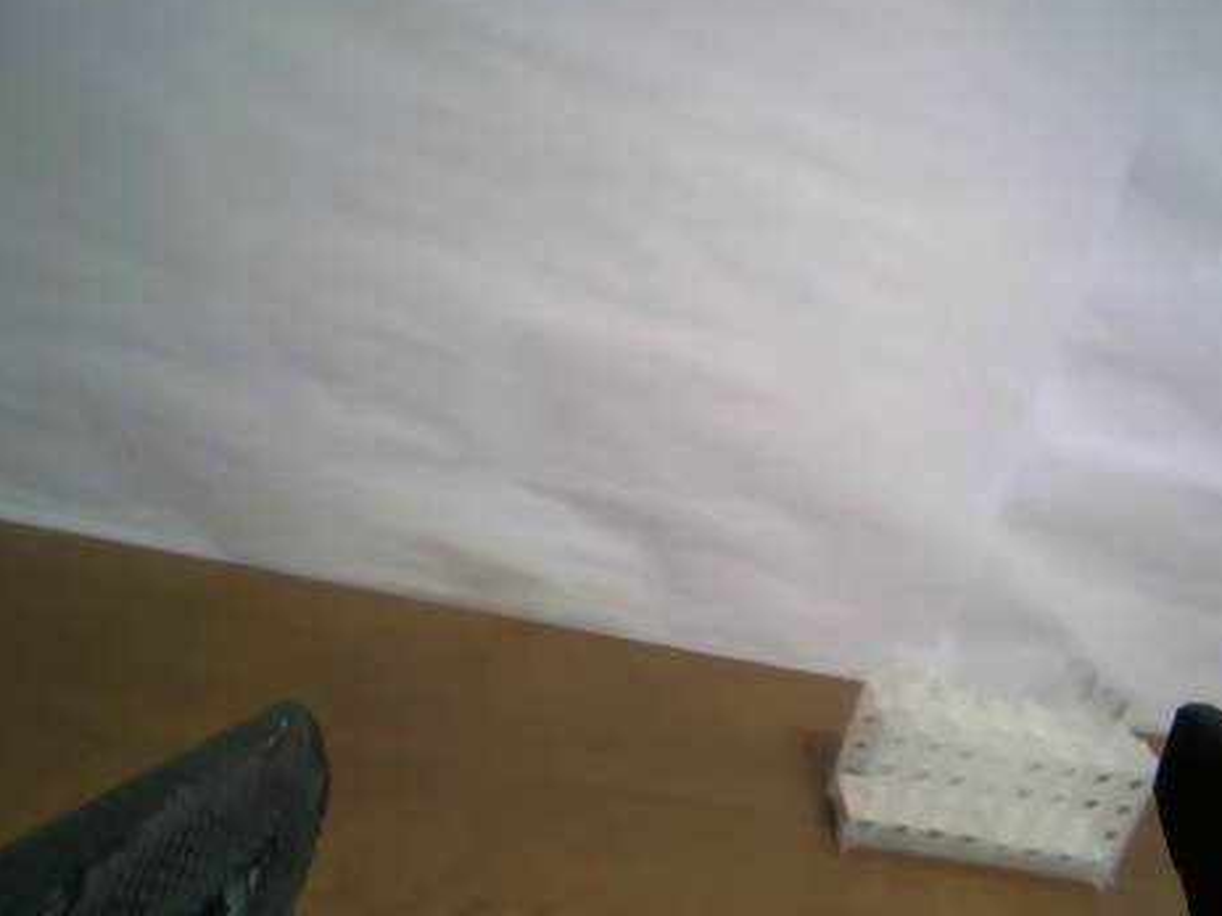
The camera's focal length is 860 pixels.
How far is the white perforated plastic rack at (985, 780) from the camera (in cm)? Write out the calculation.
Physical size ~ 10.1 cm
Edge pixels: (981, 860), (1005, 698)
Size in the image = sqrt((1005 - 981)**2 + (860 - 698)**2) = 164 px
Distance from the camera = focal length * physical size / size in the image = 860 * 10.1 / 164 = 53.0 cm
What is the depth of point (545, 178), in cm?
55.1
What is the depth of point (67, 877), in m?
0.07
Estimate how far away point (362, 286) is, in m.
0.56
